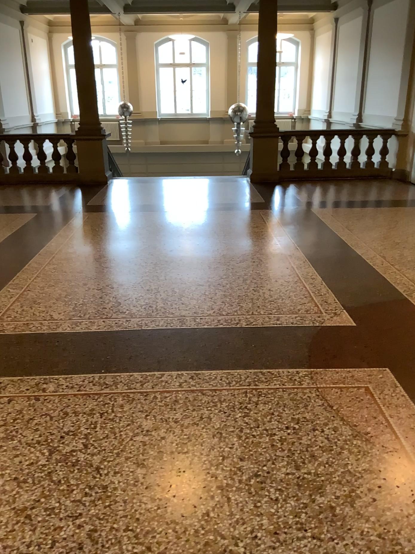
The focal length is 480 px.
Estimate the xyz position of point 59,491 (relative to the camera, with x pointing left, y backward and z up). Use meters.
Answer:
(0.60, -1.95, -0.87)

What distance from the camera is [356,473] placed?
2027 mm

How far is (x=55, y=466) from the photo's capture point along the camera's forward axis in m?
2.08

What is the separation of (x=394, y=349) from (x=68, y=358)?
202cm

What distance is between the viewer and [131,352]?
301 cm

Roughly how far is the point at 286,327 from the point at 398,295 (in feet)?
3.66

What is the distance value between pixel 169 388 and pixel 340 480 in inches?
40.3

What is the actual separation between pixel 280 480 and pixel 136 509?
59 cm

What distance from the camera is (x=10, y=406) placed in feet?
8.16

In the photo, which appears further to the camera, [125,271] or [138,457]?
[125,271]

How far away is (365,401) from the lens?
2500mm

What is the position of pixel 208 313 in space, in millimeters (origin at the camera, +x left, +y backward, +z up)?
(-4, -3550, -272)

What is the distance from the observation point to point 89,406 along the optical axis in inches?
97.8

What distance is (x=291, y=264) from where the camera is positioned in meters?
4.54

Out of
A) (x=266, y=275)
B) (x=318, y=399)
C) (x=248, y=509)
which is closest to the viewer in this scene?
(x=248, y=509)

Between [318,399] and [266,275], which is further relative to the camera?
[266,275]

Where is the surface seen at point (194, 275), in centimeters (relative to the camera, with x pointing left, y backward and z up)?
(12, -430, 1)

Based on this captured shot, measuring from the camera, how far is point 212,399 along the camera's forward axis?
254 centimetres

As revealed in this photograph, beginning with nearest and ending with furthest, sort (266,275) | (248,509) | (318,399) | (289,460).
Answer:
(248,509)
(289,460)
(318,399)
(266,275)

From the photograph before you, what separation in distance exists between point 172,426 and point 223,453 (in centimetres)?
31

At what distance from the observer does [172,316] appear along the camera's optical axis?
11.5 feet

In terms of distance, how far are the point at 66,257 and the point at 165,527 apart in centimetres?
346
